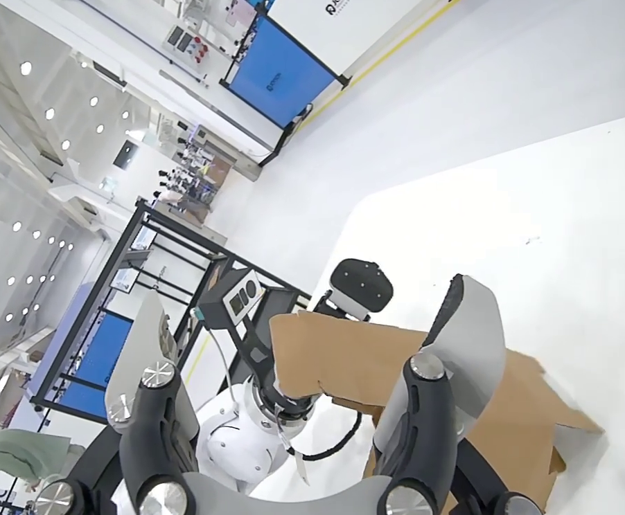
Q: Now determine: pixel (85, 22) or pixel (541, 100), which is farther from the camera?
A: pixel (85, 22)
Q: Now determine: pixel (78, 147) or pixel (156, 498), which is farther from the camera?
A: pixel (78, 147)
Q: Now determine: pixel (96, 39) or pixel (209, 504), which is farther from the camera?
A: pixel (96, 39)
